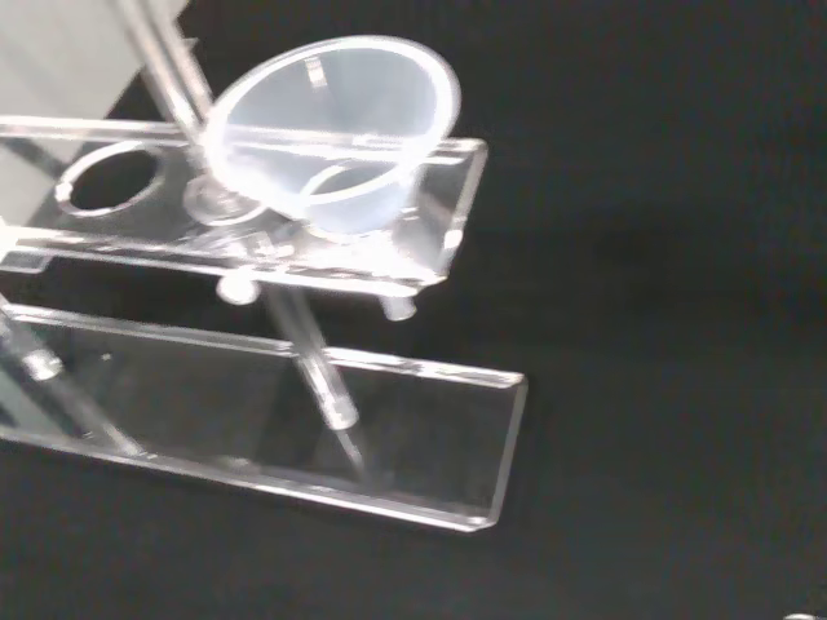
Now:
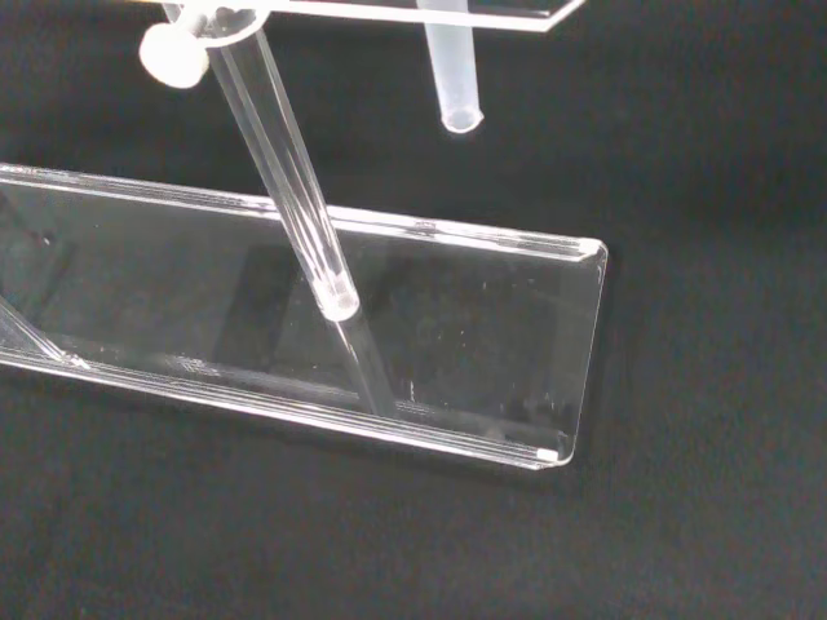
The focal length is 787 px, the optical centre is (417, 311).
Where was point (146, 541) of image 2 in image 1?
[207, 582]
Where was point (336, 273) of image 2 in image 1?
[338, 398]
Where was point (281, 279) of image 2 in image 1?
[301, 400]
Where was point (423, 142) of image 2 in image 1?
hidden
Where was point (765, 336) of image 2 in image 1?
[628, 440]
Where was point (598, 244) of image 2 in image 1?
[521, 376]
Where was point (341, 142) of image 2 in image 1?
[345, 302]
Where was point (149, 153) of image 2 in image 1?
[208, 309]
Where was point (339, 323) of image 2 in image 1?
[341, 431]
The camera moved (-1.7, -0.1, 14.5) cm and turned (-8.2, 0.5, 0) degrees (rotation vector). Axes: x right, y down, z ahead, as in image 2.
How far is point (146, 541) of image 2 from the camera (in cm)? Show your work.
Match in image 1: (207, 582)
Lens distortion: small
Corrected for the turn = (207, 582) rotated by (8.2, -0.5, 0) degrees = (208, 462)
Disparity in y = 462 - 541 = -79 px
Pixels from centre = 462 - 311 = 151 px
Depth = (focal length × move down - pixels from centre × move ahead) / disparity = (787 × (-0.1) - 151 × 14.5) / (-79) = (-78.7 - 2189.5) / (-79) = -2268.2 / (-79) = 28.7 cm
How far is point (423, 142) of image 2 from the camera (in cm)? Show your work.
Match in image 1: hidden, so can't triangulate
Estimated depth ≈ 36.4 cm
